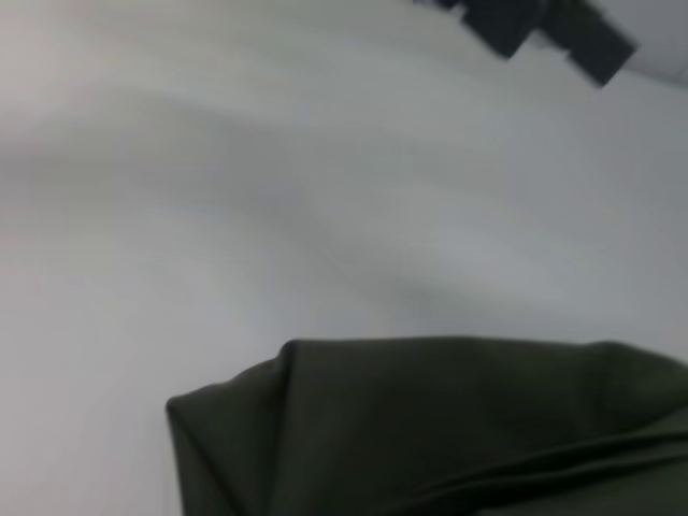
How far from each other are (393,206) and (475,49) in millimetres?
378

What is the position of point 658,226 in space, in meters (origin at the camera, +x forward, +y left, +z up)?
(0.541, -0.253, 0.028)

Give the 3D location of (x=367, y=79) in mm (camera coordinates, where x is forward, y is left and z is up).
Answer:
(571, -14, 158)

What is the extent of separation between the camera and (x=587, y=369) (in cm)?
35.6

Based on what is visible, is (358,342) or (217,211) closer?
(358,342)

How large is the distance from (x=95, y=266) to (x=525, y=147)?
0.394 m

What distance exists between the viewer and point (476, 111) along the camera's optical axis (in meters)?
0.598

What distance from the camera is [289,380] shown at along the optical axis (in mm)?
279

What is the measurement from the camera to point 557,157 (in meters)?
0.580

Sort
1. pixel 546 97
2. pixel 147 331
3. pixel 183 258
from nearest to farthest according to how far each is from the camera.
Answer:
1. pixel 147 331
2. pixel 183 258
3. pixel 546 97

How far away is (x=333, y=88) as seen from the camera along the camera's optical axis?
53.4 centimetres

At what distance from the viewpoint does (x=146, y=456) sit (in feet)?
0.804

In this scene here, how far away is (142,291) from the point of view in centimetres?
30.5

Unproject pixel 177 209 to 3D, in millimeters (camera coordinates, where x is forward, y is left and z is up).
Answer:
(357, 94, 28)

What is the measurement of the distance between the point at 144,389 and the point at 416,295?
0.162 metres

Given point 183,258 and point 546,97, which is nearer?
point 183,258

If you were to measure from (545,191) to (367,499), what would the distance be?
340 millimetres

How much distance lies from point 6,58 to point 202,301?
22.7 cm

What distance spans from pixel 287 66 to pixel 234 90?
0.253ft

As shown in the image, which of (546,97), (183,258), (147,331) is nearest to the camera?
(147,331)

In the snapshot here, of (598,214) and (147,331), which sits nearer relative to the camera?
(147,331)

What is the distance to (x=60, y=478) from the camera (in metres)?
0.229

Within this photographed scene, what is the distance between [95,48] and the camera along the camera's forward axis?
1.491 feet
